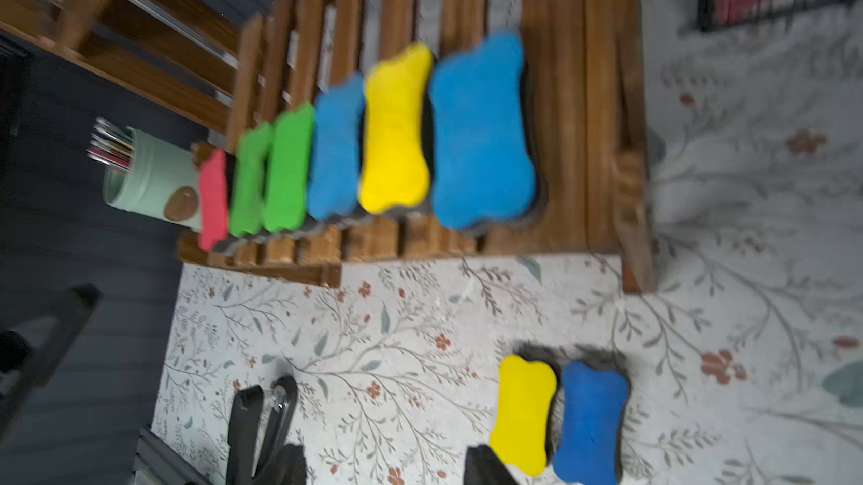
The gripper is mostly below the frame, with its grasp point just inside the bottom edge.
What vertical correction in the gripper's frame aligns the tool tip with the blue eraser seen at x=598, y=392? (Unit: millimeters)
77 mm down
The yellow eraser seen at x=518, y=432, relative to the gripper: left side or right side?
right
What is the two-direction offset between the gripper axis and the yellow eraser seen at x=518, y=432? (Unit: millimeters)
91 mm to the right; 120 mm down
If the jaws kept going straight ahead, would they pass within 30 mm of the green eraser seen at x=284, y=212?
nope
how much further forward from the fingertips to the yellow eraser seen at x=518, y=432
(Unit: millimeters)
107 mm
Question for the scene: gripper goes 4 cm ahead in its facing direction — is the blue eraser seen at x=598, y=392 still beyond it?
yep
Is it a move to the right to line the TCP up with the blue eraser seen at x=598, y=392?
yep
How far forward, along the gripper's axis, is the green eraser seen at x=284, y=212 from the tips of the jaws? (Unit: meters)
0.131 m
